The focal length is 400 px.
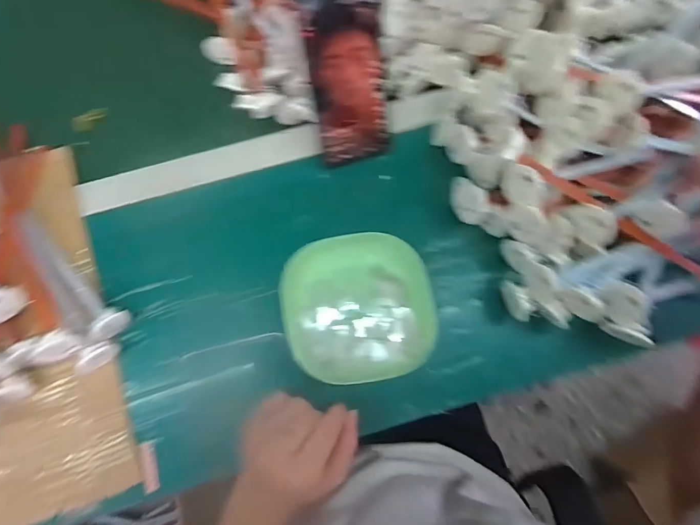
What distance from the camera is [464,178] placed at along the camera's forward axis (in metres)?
0.434

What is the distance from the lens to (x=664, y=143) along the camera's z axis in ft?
1.318

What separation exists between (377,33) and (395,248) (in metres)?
0.211

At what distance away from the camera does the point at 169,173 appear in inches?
18.35

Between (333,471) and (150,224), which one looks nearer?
(333,471)

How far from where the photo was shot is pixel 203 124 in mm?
611

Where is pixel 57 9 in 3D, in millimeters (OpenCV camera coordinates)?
(-404, -349, 514)

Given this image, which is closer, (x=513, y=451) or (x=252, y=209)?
(x=252, y=209)

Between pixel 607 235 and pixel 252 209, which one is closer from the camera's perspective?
pixel 607 235

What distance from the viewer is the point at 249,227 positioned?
51.6 centimetres

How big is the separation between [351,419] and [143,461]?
20.7cm

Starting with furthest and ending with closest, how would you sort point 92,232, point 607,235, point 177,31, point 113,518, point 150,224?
point 113,518 → point 177,31 → point 150,224 → point 92,232 → point 607,235

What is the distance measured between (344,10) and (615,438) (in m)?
1.120

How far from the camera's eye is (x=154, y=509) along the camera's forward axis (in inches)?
35.41

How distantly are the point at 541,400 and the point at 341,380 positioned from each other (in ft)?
2.945

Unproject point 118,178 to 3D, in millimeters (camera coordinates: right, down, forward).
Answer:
(-270, -98, 441)

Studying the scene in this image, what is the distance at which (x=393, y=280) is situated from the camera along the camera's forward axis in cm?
41.6

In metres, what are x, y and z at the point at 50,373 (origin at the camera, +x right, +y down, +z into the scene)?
(-0.300, 0.111, 0.372)

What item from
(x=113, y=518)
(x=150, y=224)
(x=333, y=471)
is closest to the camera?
(x=333, y=471)

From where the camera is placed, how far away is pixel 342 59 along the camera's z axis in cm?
38.5

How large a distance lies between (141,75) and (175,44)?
0.229ft

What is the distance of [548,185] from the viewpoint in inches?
15.13

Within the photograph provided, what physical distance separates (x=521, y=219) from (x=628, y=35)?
255 mm
